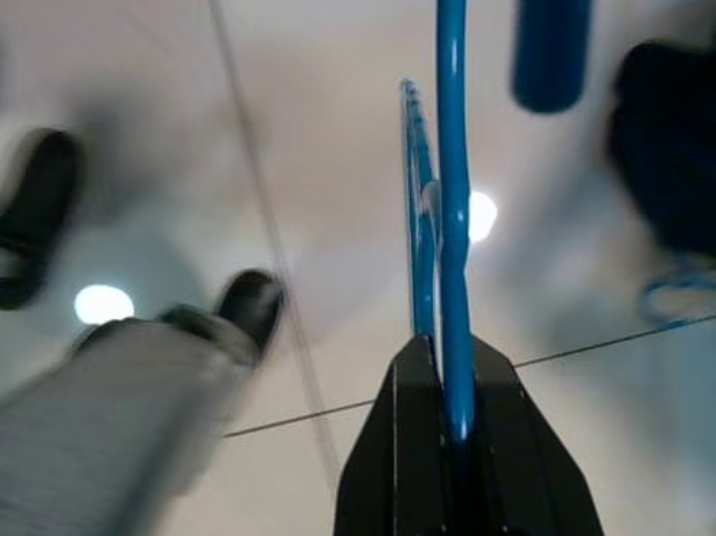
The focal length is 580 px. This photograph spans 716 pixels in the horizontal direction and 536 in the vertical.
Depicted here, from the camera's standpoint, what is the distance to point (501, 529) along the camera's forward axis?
6.4 cm

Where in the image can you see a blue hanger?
(452,196)

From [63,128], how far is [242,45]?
8.24 inches

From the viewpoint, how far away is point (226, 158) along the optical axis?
0.638 metres

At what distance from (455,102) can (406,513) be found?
5.3cm

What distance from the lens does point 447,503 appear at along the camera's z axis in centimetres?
6.7

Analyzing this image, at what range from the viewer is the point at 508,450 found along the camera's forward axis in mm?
71

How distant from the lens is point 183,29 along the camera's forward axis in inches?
24.24

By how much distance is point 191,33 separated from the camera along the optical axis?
617mm

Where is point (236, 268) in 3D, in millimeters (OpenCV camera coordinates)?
(-134, 0, 653)

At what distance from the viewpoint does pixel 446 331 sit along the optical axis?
0.080m

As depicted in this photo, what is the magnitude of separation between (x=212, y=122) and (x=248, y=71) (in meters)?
0.067

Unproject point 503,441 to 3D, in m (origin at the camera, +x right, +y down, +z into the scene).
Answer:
(0.019, 0.022, 0.072)

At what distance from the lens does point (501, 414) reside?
0.248ft

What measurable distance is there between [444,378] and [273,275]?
585 millimetres

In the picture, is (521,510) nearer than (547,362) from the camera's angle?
Yes

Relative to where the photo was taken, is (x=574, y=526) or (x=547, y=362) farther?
(x=547, y=362)
